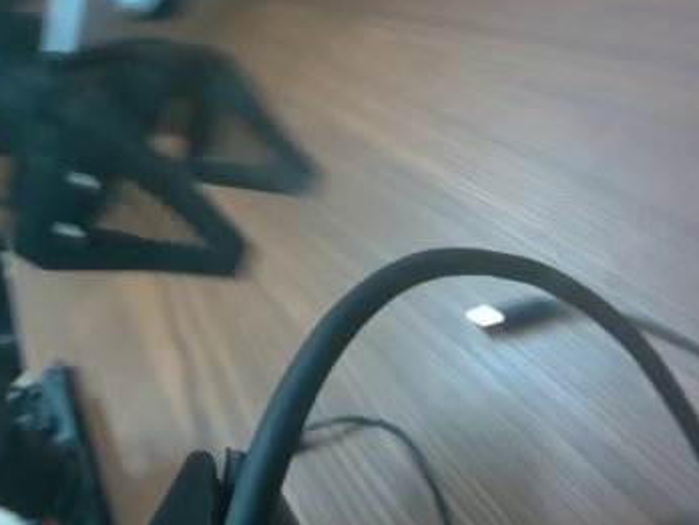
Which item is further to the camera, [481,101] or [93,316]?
[93,316]

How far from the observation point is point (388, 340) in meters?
0.448

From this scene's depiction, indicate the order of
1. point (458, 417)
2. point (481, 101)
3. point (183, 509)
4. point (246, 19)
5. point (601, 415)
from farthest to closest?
point (246, 19) > point (481, 101) > point (458, 417) > point (601, 415) > point (183, 509)

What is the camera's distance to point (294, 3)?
0.813m

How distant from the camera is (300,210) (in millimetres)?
573

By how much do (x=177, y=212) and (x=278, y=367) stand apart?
283mm

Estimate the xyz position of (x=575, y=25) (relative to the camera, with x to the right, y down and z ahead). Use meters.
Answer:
(0.170, -0.183, 0.533)

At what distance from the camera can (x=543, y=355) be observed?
39.2 cm

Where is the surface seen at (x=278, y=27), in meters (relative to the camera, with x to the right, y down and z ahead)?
(-0.089, -0.293, 0.800)

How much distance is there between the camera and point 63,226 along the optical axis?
0.709ft

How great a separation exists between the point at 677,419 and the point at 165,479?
12.96 inches

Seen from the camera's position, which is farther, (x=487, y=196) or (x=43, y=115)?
(x=487, y=196)

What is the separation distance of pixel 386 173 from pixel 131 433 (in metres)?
0.299

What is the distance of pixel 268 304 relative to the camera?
526mm

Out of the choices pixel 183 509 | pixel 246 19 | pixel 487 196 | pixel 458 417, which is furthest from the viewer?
pixel 246 19

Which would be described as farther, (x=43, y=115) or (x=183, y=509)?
(x=43, y=115)

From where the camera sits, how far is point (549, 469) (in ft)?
1.163

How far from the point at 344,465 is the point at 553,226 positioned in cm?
19.8

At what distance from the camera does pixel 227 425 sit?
474 mm

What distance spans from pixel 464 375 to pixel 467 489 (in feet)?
0.221

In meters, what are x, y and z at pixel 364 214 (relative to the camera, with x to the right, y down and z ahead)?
(0.010, -0.038, 0.528)

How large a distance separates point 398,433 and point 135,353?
28.1 centimetres

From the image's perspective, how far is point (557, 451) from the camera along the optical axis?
0.358 meters
